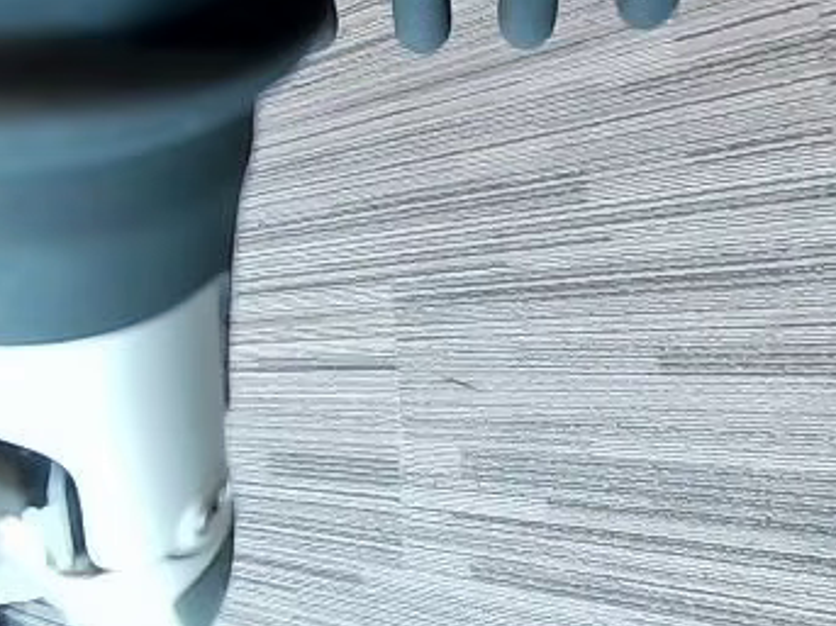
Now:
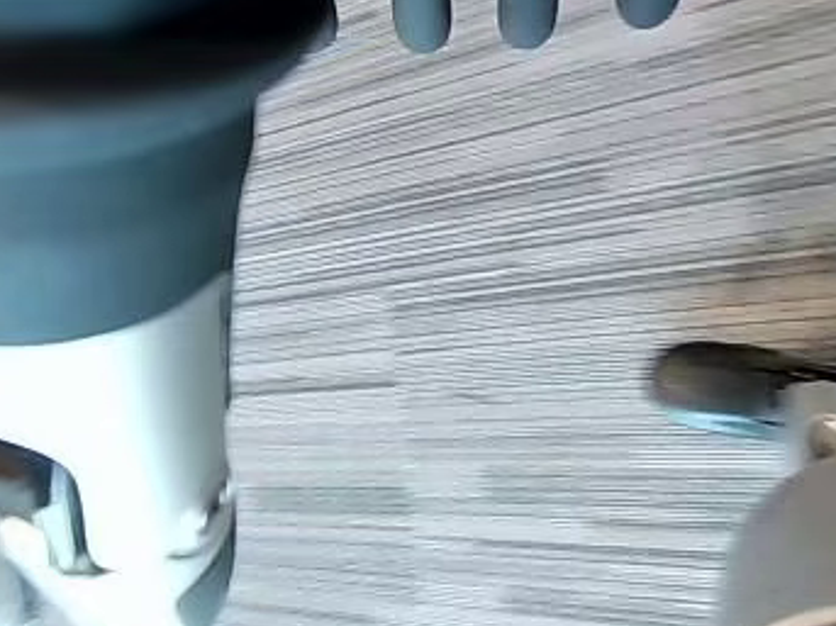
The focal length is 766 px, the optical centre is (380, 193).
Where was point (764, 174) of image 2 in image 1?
[723, 192]
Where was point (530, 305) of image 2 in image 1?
[515, 302]
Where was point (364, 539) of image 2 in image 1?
[361, 505]
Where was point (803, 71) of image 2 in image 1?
[765, 100]
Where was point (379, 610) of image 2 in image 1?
[370, 570]
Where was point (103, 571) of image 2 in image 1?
on the gripper
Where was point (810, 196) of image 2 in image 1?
[765, 215]
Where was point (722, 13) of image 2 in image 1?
[698, 43]
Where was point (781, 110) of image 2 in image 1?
[743, 135]
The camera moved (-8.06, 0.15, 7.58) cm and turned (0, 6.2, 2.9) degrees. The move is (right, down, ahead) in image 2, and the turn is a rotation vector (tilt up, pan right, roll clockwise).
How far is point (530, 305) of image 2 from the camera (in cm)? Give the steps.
Match in image 1: (515, 302)
Lens distortion: small
Without the rotation = (515, 302) rotated by (0, -6.2, -2.9) degrees = (436, 296)
Shift in x = 436 - 530 = -94 px
Pixels from centre = 436 - 380 = 56 px
Depth = (focal length · move right - pixels from centre · move ahead) / shift = (766 · (-8.06) - 56 · 7.58) / (-94) = (-6173.96 - 424.48) / (-94) = -6598.44 / (-94) = 70.2 cm
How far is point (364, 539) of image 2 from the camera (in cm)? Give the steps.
Match in image 1: (361, 505)
Lens distortion: small
Without the rotation = (361, 505) rotated by (0, -6.2, -2.9) degrees = (294, 510)
Shift in x = 294 - 364 = -70 px
Pixels from centre = 294 - 380 = -86 px
Depth = (focal length · move right - pixels from centre · move ahead) / shift = (766 · (-8.06) - (-86) · 7.58) / (-70) = (-6173.96 - (-651.88)) / (-70) = -5522.08 / (-70) = 78.9 cm
